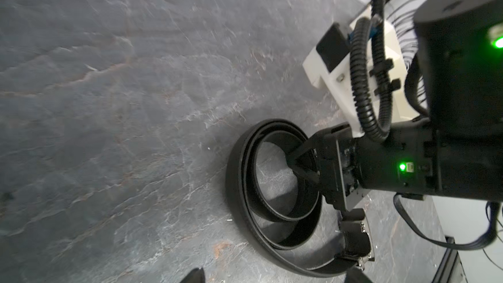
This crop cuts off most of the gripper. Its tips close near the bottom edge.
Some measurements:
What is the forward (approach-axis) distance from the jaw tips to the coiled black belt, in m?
Roughly 0.157m.

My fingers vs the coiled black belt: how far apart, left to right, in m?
It's 0.006m to the right.

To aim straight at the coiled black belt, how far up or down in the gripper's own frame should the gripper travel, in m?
You need 0.018m up.

